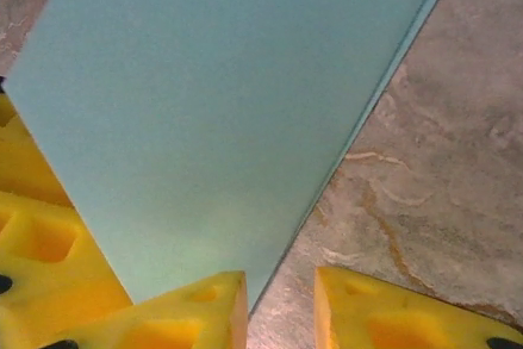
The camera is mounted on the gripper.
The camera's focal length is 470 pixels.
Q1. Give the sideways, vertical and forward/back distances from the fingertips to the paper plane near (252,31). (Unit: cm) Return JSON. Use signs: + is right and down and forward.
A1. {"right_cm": -0.5, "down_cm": -5.1, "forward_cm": 0.8}

